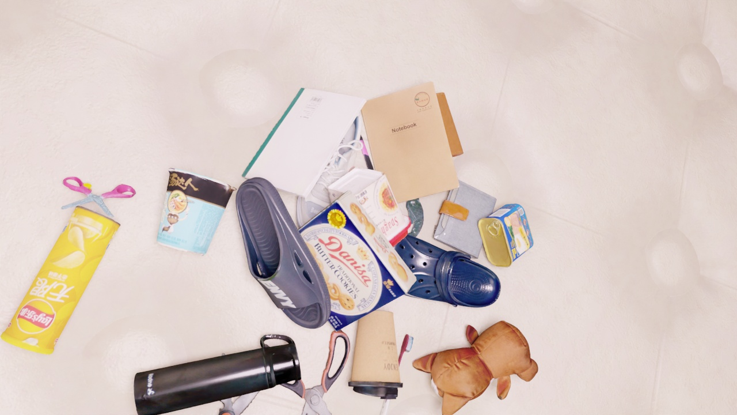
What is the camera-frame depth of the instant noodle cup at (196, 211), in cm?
84.7
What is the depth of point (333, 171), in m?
0.89
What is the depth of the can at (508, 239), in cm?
102.1
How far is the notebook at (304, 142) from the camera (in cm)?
91.8
